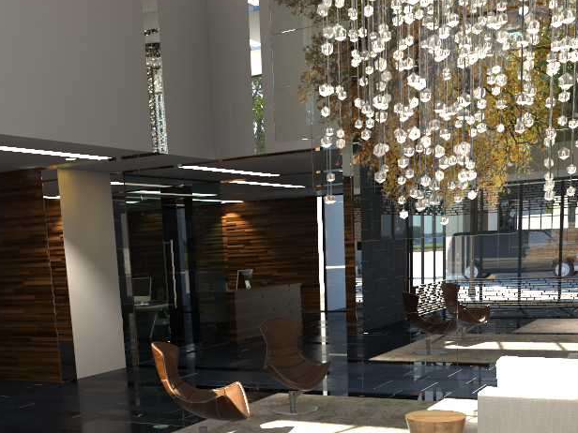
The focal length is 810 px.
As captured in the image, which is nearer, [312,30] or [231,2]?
[312,30]

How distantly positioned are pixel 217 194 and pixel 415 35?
6.20 meters

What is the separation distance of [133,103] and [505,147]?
4082 millimetres

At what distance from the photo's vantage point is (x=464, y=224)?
860 centimetres

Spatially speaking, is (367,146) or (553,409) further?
(367,146)

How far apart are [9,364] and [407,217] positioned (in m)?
5.93

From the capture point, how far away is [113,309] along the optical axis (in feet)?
38.4

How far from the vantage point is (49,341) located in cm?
1069

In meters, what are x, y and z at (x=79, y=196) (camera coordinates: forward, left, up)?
(11.31, 2.86, 0.27)

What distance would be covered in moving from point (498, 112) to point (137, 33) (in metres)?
4.10

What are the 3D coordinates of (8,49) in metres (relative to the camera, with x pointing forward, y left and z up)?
(8.03, 2.61, 1.51)

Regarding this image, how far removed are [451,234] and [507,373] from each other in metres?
3.54

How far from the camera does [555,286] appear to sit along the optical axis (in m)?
9.06

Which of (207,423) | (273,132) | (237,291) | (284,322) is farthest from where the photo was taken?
(237,291)

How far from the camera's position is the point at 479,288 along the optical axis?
9437 millimetres

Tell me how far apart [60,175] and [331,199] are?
27.2ft

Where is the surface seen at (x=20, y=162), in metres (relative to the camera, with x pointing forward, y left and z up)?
(10.10, 3.25, 0.64)

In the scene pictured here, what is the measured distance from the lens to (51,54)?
8.53m

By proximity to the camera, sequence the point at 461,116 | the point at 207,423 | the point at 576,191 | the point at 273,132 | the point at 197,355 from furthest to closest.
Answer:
the point at 197,355 > the point at 273,132 > the point at 576,191 > the point at 207,423 > the point at 461,116

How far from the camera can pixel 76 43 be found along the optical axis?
8.88 metres

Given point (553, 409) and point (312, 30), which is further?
point (312, 30)

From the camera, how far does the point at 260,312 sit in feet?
50.8

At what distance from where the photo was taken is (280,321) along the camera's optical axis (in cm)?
845
